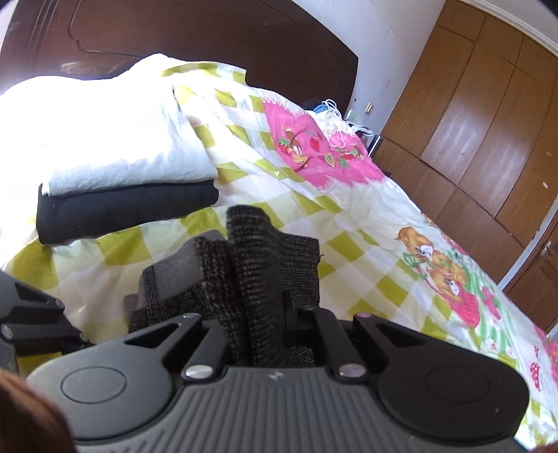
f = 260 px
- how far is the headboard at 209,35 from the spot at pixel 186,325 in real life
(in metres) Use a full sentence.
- The estimated distance from the headboard at 209,35 to the spot at pixel 186,325 is 0.876 m.
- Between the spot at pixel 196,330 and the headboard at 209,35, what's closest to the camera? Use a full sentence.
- Between the spot at pixel 196,330 and the headboard at 209,35, the one more in the foreground is the spot at pixel 196,330.
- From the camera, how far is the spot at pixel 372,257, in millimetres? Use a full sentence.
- Seen from the camera, the spot at pixel 372,257 lies at a depth of 475 mm.
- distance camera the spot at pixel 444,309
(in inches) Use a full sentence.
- In camera coordinates, the spot at pixel 444,309 has a depth of 17.4 in.
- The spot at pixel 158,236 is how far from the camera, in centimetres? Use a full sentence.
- The spot at pixel 158,236 sits 28.9 cm from the camera.
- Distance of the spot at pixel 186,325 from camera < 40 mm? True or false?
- false
